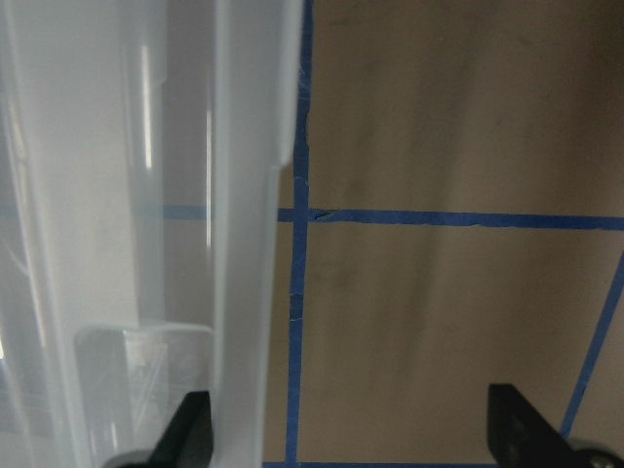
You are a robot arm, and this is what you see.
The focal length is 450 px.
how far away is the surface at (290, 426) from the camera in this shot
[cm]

About 38.5 cm.

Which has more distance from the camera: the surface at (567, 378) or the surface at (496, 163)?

The surface at (567, 378).

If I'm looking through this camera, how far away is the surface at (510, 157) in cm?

About 29.7 cm.

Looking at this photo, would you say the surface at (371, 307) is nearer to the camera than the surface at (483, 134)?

No.

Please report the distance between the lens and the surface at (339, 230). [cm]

About 31.5 cm.

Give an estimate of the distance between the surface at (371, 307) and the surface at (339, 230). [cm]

About 6.8 cm.

